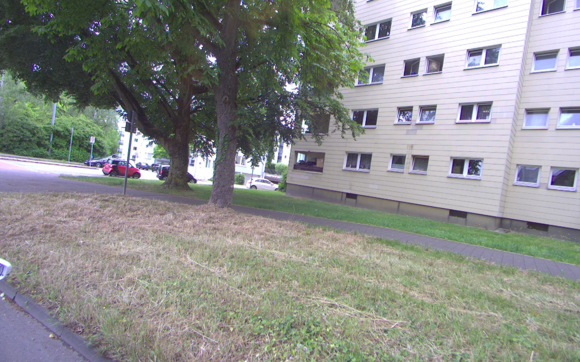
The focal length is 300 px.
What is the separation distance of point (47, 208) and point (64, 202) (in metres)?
0.93

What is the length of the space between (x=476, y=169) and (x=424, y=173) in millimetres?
3916

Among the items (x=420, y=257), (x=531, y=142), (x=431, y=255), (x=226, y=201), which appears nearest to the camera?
(x=420, y=257)

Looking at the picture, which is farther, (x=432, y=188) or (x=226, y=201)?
(x=432, y=188)

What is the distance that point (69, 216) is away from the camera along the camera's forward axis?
18.2ft

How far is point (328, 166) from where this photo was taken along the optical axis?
20184 millimetres

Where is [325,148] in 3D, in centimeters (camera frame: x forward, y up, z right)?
(2046, 269, 232)

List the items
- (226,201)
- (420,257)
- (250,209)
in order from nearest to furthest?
(420,257)
(226,201)
(250,209)

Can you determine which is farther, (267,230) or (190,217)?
(190,217)

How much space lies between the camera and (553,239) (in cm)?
1252

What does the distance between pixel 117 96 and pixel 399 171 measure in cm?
1633

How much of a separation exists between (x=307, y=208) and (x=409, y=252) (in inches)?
298

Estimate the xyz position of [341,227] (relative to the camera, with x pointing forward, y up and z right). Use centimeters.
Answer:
(935, -115, 156)

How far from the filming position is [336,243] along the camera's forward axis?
603cm

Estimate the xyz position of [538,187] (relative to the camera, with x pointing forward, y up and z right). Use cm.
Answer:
(1387, 9, 1149)

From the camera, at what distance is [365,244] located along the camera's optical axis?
6.53 metres

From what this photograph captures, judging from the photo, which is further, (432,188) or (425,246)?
(432,188)

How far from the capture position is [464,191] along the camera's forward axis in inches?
575

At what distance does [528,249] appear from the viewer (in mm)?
8687

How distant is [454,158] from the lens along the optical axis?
15.1 metres

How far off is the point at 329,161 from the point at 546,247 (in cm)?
1243

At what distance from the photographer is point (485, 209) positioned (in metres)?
14.0

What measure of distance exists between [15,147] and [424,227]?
42.1m
